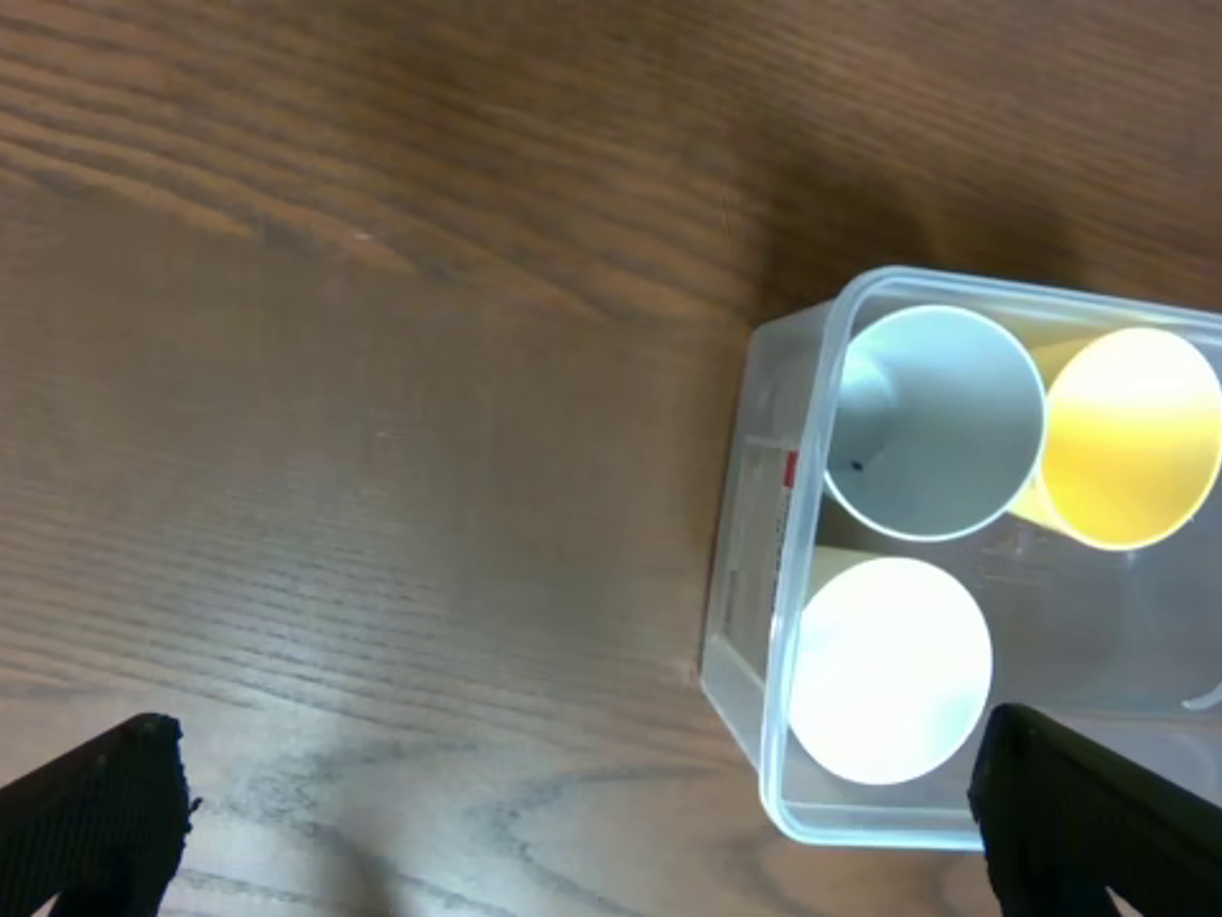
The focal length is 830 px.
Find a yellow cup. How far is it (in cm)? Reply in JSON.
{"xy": [1121, 485], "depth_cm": 30.4}
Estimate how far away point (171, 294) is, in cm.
30.8
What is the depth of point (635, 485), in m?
0.35
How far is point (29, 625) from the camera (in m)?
0.31
